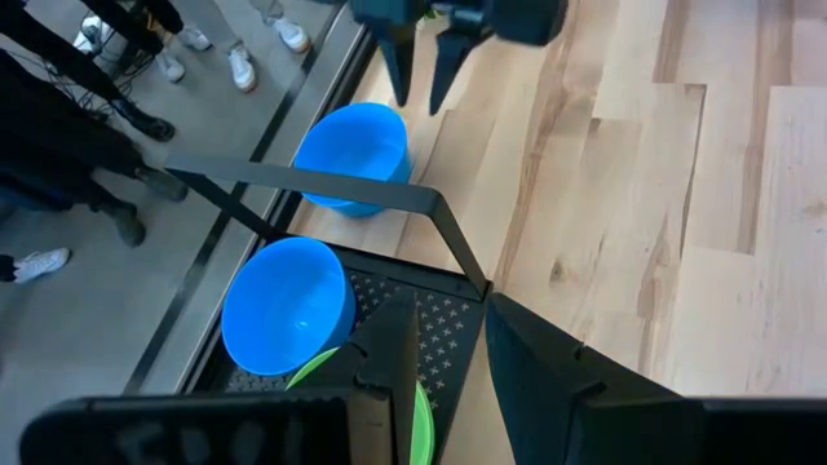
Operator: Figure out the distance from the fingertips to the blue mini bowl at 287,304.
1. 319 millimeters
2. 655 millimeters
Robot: 1. 319 millimeters
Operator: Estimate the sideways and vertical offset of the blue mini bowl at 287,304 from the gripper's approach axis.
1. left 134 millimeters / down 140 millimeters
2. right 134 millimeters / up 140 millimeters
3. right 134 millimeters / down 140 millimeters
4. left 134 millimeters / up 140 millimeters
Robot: 1. left 134 millimeters / down 140 millimeters
